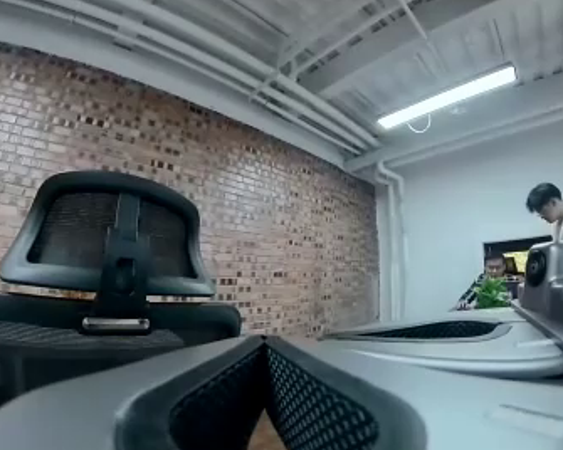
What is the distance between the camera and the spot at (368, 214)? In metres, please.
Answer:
I'd estimate 3.391 m.
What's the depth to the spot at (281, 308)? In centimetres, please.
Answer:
Roughly 214.6 cm.
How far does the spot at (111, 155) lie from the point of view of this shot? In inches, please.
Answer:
Its depth is about 53.8 in.
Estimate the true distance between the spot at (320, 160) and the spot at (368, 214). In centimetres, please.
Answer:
~111.6 cm
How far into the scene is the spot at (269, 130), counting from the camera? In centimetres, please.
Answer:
Maybe 231.8 cm.
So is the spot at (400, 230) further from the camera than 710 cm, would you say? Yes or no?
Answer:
No
